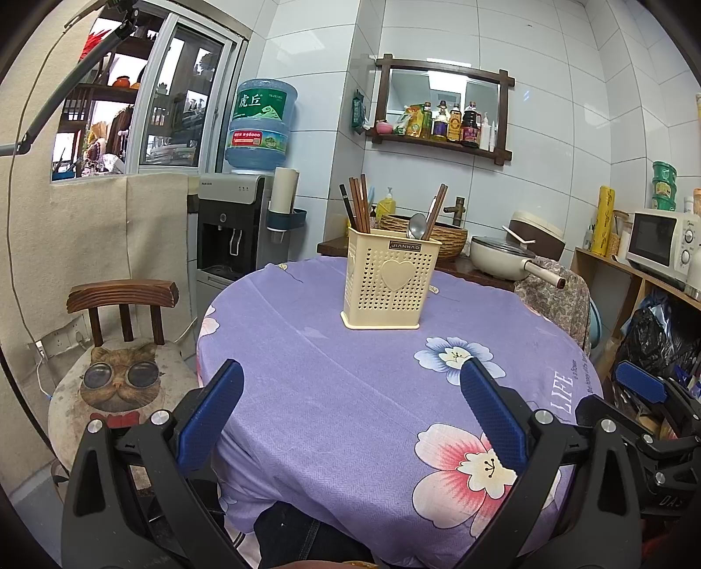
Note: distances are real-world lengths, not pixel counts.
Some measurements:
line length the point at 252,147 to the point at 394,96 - 0.882 m.
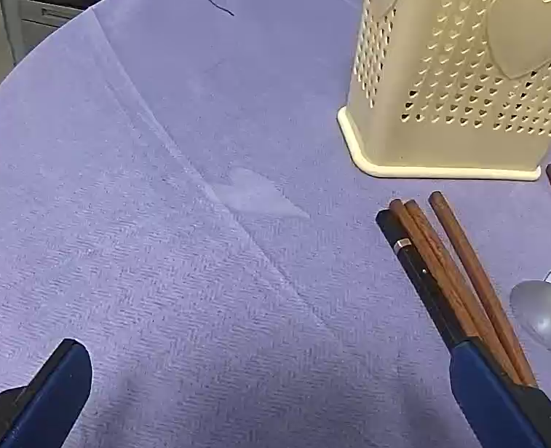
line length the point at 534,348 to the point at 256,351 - 0.125 m.
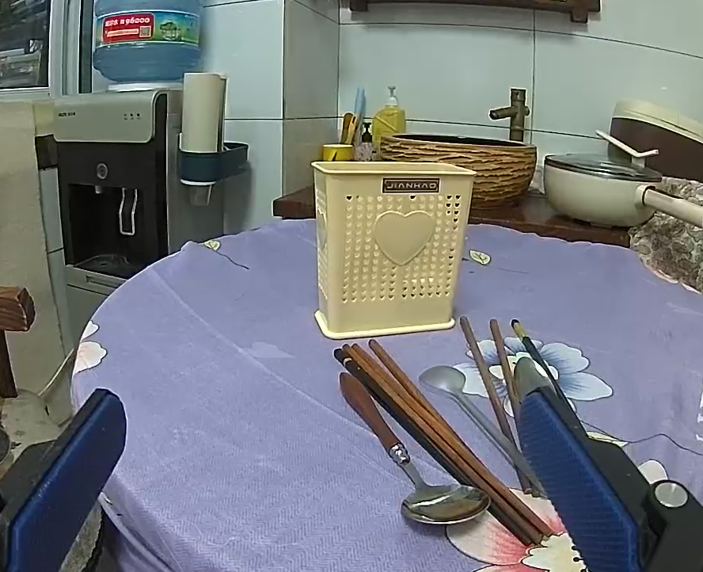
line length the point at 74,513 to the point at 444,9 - 1.487 m.
